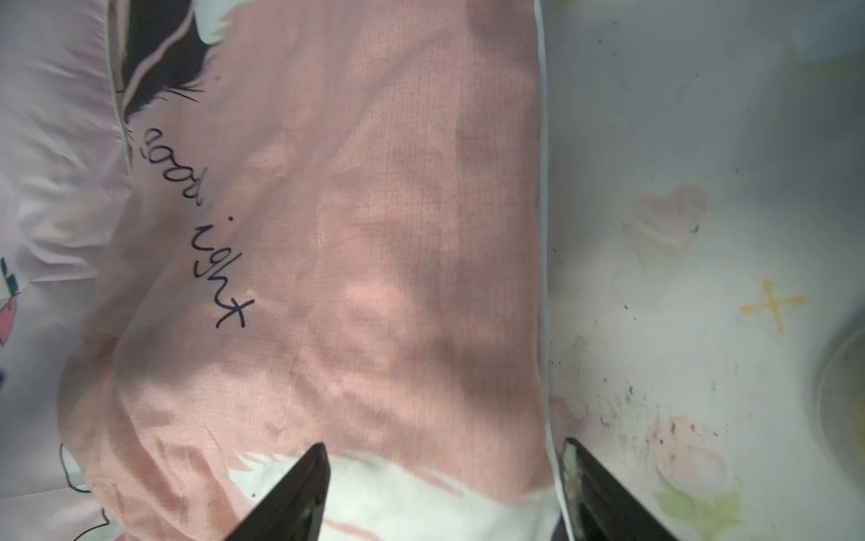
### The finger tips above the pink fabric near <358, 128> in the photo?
no

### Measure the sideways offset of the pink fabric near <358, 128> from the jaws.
3.6 cm to the left

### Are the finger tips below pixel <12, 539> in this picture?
no

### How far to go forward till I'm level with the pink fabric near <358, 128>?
9.5 cm

